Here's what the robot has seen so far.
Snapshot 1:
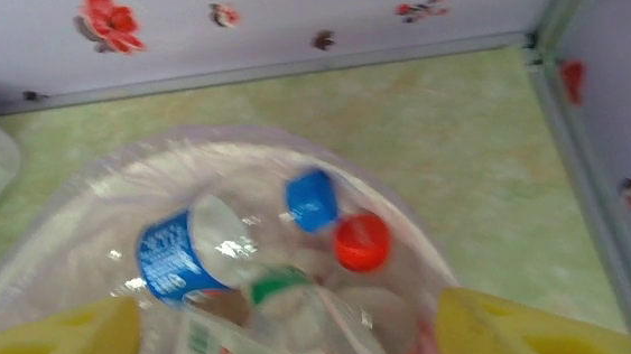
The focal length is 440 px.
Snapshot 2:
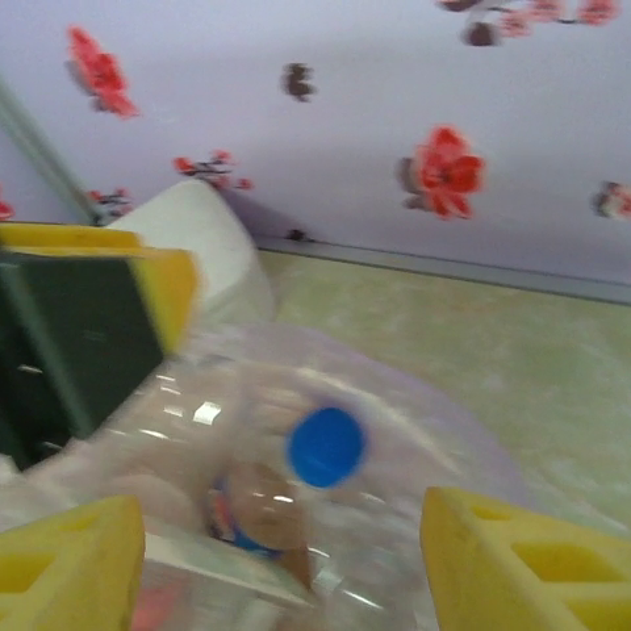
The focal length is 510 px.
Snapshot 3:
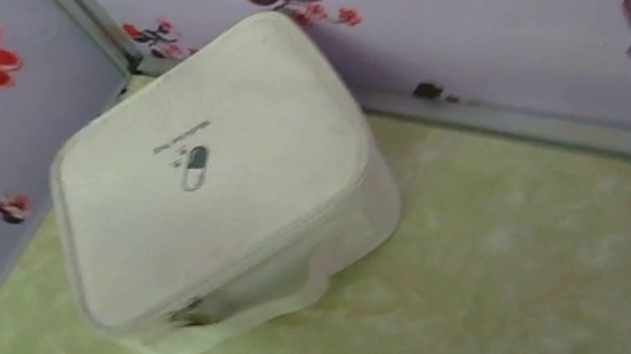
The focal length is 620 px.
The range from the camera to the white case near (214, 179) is 47.0 cm.
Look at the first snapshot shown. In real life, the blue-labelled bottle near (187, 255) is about 11.9 cm long.
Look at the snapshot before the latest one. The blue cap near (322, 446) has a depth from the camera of 20.6 cm.
